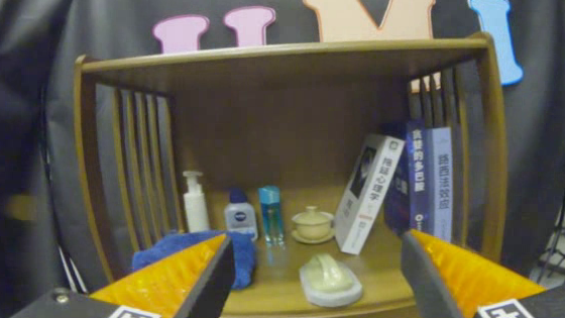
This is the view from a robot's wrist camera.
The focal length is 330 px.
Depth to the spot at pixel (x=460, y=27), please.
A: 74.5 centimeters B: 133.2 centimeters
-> A
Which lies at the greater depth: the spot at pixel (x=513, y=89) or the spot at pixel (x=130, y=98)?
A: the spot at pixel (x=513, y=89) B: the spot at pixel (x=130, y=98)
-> A
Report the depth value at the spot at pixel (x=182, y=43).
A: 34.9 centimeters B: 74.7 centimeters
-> B
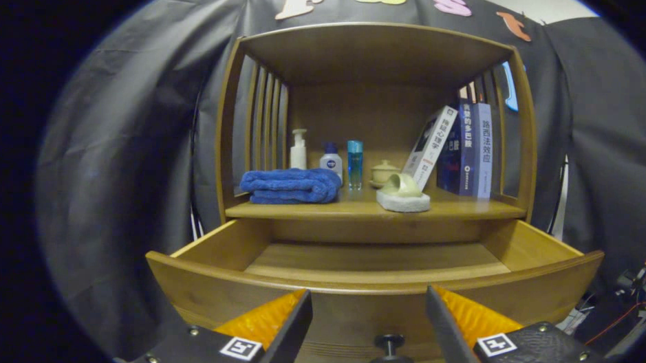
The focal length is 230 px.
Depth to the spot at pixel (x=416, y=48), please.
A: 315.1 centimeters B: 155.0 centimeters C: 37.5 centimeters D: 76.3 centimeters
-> C
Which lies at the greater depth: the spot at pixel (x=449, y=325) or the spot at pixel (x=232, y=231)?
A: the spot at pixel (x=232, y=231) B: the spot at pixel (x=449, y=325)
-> A
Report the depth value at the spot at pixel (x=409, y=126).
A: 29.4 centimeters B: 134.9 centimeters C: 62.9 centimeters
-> C
